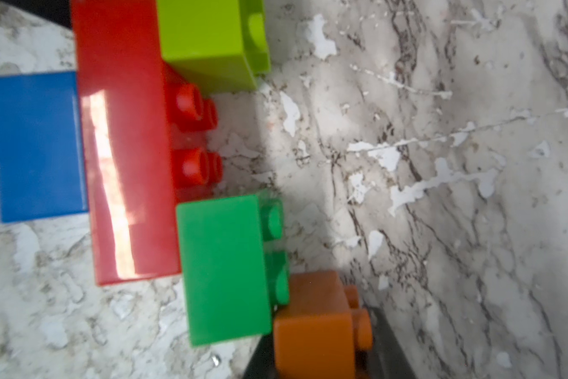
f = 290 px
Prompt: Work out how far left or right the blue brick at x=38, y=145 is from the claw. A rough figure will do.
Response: That's 7 cm left.

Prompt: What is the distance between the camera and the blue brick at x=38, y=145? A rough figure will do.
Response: It's roughly 7 cm from the lens.

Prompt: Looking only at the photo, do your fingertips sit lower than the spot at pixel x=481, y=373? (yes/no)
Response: No.

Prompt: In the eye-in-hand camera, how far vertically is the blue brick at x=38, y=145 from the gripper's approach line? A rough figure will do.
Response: Moving 6 cm up aligns it.

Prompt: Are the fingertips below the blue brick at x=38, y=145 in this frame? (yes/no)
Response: Yes.

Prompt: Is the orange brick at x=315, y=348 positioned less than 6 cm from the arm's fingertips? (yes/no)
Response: yes

